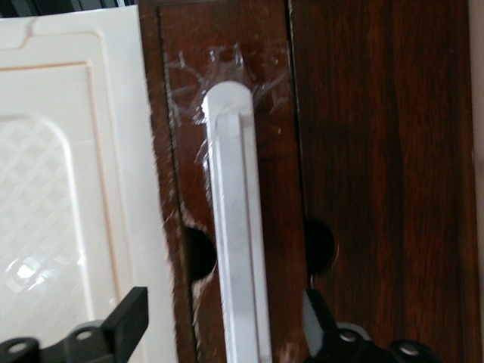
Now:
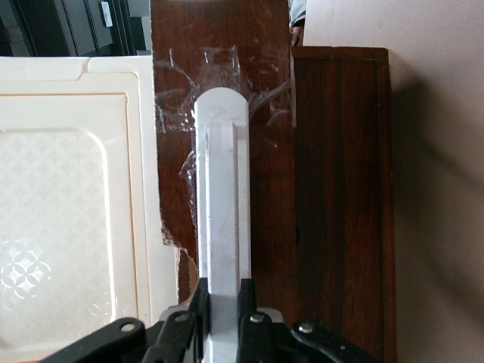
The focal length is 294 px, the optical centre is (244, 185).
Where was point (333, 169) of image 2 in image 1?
[385, 151]
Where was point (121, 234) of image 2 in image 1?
[97, 253]
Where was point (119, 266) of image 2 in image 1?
[98, 294]
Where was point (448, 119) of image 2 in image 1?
out of view
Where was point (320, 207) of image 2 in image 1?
[366, 206]
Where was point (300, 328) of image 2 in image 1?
on the gripper
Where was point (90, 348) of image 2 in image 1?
on the gripper
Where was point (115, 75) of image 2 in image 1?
[71, 37]
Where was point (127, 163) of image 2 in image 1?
[97, 158]
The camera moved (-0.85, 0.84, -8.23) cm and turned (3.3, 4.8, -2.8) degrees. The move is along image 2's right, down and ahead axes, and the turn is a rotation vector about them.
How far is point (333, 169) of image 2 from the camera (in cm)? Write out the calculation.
In image 1: (385, 151)
Lens distortion: small
With the camera's turn undone = (385, 151) rotated by (-3.3, -4.8, 2.8) degrees = (356, 175)
Disparity in x = 356 - 333 = 23 px
Pixels from centre = 356 - 244 = 112 px
Depth = (focal length * move right - pixels from centre * move ahead) / disparity = (294 * (-0.85) - 112 * (-8.23)) / 23 = (-249.9 - (-921.76)) / 23 = 671.86 / 23 = 29.2 cm
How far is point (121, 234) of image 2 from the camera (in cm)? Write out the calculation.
In image 1: (97, 253)
Lens distortion: small
With the camera's turn undone = (97, 253) rotated by (-3.3, -4.8, 2.8) degrees = (58, 266)
Disparity in x = 58 - 121 = -63 px
Pixels from centre = 58 - 244 = -186 px
Depth = (focal length * move right - pixels from centre * move ahead) / disparity = (294 * (-0.85) - (-186) * (-8.23)) / (-63) = (-249.9 - 1530.78) / (-63) = -1780.68 / (-63) = 28.3 cm
